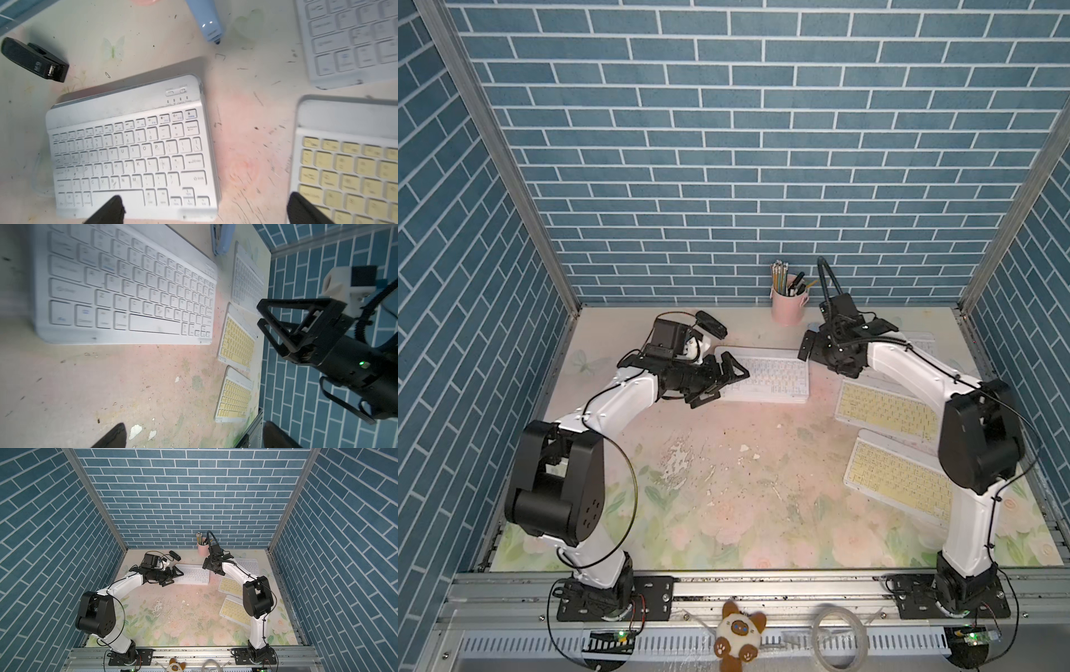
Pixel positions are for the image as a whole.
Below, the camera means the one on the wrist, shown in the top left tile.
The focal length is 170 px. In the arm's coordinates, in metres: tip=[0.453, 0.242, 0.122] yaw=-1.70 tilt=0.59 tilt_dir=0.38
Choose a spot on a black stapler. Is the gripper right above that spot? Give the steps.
Black stapler: at (35, 60)
Where the gripper would land: (231, 154)
Offset right in the image ≈ -0.290 m
Offset up in the image ≈ 0.120 m
Image right, in the arm's axes = (cos(yaw), sin(yaw)) = (cos(-1.70), sin(-1.70)) = (-0.129, -0.992)
Image up, in the arm's axes = (-sin(yaw), cos(yaw)) = (0.992, -0.129)
Move = offset right × image right + offset up × image up = -0.290 × (-0.129, -0.992) + 0.120 × (0.992, -0.129) = (0.156, 0.272) m
Goal = tip + move = (0.453, 0.242) + (0.156, 0.272) = (0.609, 0.514) m
Length of the move = √(0.156² + 0.272²) = 0.314 m
Lined up (within 0.02 m)? 0.314 ≥ 0.02, so no
